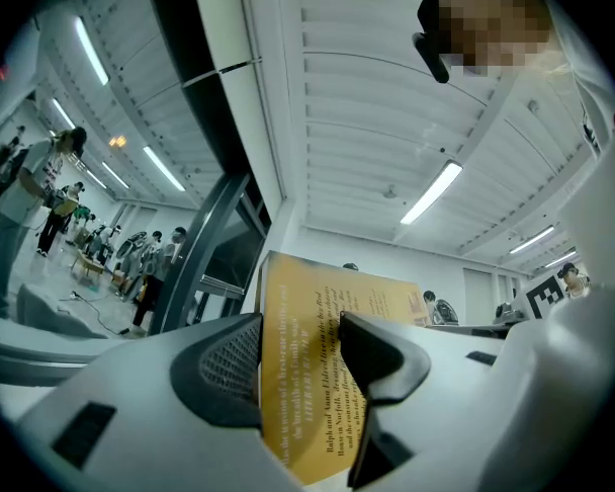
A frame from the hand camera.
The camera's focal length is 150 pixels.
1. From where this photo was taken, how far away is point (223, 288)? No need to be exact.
4 feet
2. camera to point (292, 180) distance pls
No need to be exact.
6 feet
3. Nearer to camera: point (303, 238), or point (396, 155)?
point (396, 155)
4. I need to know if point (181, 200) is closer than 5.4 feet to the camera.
no
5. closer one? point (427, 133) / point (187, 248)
point (187, 248)
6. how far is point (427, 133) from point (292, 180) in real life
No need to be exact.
6 feet
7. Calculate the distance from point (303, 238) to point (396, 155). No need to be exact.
7 feet
